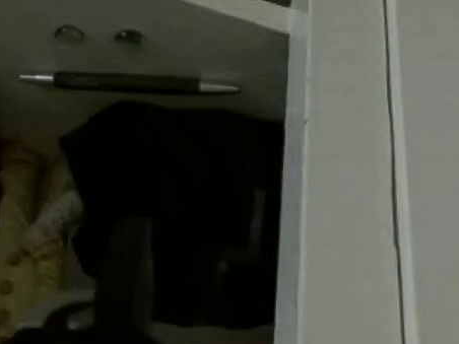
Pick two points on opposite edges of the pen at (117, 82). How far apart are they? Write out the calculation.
Physical size: about 13.6 cm
Edges: (18, 79), (239, 87)
Size in pixels = sqrt((239 - 18)^2 + (87 - 79)^2) = 221 px
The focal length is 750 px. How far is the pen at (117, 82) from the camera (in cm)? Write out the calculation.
Depth = focal length * physical size / size in pixels = 750 * 13.6 / 221 = 46.2 cm
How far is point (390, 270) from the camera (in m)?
0.310
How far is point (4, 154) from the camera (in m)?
0.515
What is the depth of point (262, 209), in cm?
44.5
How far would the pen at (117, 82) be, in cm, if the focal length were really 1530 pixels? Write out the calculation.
Depth = focal length * physical size / size in pixels = 1530 * 13.6 / 221 = 94.2 cm
